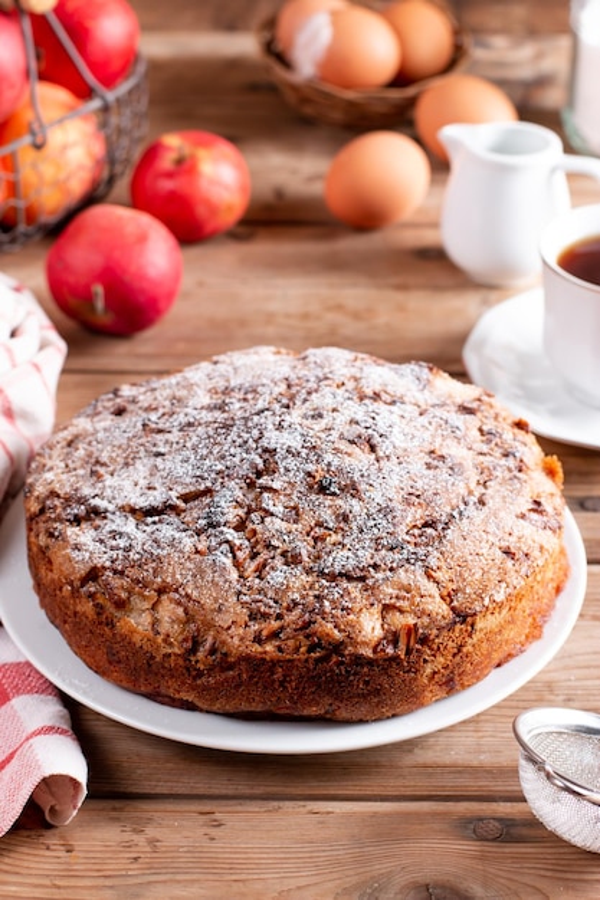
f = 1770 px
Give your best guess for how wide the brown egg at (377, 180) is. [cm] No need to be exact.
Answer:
Looks like 5 cm.
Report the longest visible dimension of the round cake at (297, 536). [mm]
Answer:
Roughly 203 mm at its longest.
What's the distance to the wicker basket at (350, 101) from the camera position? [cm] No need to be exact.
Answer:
Maybe 102 cm.
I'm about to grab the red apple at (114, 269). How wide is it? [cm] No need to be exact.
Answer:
7 cm
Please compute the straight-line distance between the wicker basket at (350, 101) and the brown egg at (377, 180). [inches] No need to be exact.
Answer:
4 in
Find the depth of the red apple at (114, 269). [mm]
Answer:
The depth is 857 mm.
